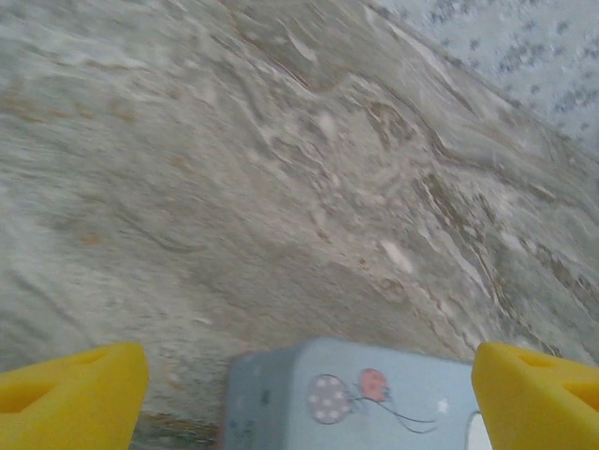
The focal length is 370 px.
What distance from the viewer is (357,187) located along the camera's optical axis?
10.71 inches

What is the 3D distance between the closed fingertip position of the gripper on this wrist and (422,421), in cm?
7.7

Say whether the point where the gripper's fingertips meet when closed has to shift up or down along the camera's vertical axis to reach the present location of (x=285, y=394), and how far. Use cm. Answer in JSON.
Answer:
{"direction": "down", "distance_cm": 2.1}

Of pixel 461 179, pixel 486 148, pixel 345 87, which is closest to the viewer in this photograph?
pixel 345 87

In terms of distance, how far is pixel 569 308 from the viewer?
36.3 centimetres

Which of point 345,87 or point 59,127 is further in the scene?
point 345,87

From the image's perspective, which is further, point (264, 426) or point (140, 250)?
point (140, 250)

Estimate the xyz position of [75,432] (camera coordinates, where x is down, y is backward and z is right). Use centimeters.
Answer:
(3.9, -6.8, -4.3)

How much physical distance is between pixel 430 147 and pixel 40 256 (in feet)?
0.99

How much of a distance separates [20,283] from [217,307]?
8.6cm

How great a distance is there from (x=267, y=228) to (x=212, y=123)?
0.07 m

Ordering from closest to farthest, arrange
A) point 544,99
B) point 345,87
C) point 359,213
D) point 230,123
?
point 230,123, point 359,213, point 345,87, point 544,99

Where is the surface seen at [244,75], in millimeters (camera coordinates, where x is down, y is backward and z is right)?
(-104, -254, -41)

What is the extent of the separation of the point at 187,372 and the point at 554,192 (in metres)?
0.45

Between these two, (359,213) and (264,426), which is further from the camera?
(359,213)

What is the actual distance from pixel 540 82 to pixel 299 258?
1.398 ft

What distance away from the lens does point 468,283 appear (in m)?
0.30

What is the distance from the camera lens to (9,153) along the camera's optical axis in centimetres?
16.8

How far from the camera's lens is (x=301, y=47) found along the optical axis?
0.960 feet

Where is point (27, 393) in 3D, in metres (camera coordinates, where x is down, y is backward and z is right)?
(0.033, -0.072, -0.055)

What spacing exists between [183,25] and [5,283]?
186mm

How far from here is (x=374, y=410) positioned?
13.2cm

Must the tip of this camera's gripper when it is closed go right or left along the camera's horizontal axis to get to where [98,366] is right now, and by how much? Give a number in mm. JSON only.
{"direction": "left", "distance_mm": 44}

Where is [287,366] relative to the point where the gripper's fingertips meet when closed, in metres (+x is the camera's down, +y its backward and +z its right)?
(0.013, -0.033, -0.007)

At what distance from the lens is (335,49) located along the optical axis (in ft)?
1.03

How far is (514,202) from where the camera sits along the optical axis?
1.240 ft

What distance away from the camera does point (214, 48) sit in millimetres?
249
